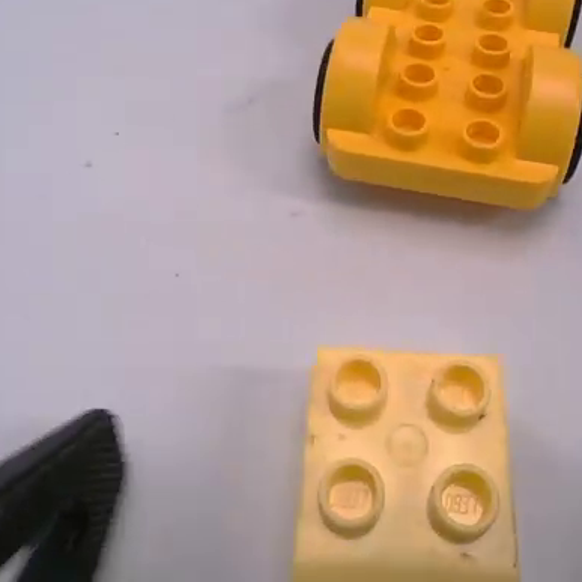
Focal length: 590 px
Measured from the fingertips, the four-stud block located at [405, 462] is 0.8 centimetres away.
